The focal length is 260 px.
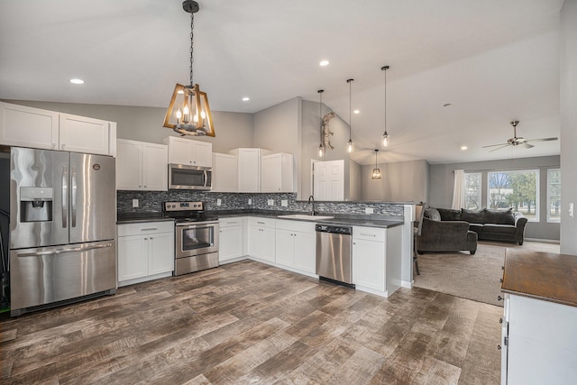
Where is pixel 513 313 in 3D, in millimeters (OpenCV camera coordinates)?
(1034, 556, 1202)

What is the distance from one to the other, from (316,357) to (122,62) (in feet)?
11.8

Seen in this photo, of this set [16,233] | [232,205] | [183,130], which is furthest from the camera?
[232,205]

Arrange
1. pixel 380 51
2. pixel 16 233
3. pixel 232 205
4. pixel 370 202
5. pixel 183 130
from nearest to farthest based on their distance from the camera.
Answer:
pixel 183 130 → pixel 16 233 → pixel 380 51 → pixel 370 202 → pixel 232 205

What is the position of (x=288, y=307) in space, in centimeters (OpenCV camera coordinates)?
(-1, 130, 296)

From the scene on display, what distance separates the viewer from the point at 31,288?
2766 mm

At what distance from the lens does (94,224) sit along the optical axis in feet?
10.4

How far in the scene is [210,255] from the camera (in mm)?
4371

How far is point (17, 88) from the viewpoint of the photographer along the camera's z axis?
3197 mm

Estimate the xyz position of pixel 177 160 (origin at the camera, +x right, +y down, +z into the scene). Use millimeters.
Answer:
(-1858, -527, 4363)

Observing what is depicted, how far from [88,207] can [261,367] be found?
2730 mm

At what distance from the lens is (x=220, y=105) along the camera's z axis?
195 inches

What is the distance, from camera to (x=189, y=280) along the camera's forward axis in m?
3.84

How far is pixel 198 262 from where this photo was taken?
13.9 feet

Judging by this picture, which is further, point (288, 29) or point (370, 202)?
point (370, 202)

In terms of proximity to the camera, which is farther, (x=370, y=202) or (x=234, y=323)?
(x=370, y=202)

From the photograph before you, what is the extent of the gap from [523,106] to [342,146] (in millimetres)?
3479

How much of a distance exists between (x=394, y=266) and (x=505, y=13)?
3.03m

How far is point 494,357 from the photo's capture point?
81.4 inches

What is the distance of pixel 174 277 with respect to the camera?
13.1 ft

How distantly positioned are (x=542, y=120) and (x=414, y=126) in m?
2.34

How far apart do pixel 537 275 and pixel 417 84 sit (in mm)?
4051

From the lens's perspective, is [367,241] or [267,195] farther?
[267,195]
